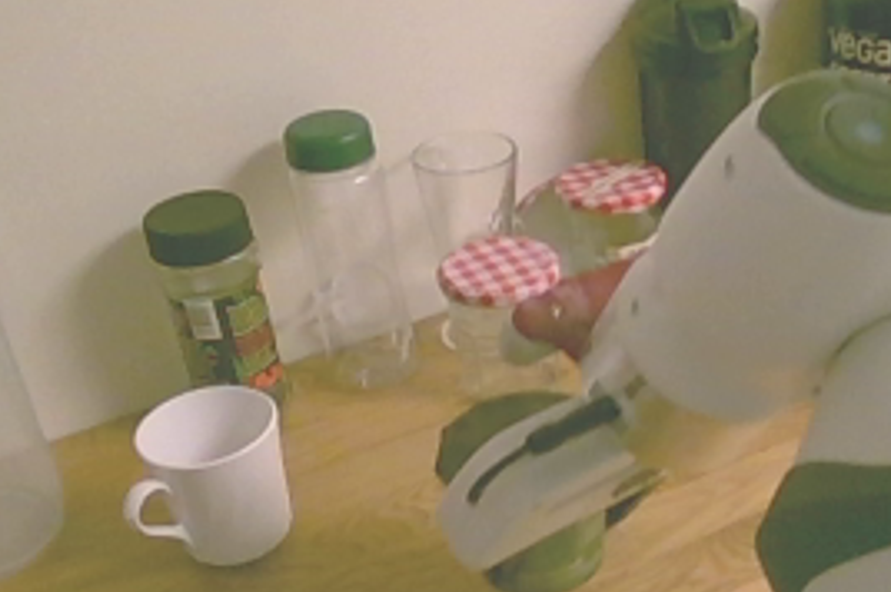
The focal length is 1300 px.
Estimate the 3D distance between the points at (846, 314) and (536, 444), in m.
0.136
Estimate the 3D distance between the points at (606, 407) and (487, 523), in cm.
7.4
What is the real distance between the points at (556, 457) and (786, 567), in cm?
14.0
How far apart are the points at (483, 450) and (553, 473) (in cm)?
3.3
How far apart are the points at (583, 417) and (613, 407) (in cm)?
1.6
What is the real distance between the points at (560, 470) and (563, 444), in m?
0.012
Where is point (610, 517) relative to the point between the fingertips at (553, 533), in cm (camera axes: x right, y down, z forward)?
3.2, -0.9, 0.9
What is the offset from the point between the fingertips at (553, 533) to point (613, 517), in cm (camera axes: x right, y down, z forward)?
3.4, -0.9, 0.6
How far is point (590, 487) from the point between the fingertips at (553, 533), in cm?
14.6
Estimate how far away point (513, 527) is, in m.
0.562
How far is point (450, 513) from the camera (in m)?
0.586
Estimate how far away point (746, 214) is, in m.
0.450
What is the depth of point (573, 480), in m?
0.554
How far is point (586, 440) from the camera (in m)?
0.557
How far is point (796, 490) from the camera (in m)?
0.434
